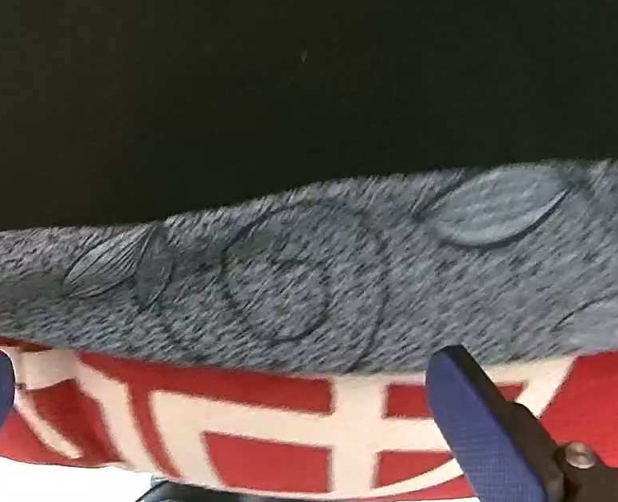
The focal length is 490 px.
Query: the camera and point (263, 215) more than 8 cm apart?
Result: yes
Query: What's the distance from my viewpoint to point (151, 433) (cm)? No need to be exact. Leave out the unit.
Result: 19
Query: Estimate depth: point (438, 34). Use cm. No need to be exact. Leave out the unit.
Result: 13
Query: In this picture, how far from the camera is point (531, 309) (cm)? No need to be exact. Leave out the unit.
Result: 14
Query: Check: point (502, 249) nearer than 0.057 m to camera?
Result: no
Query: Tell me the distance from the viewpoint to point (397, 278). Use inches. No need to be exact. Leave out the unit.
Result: 6
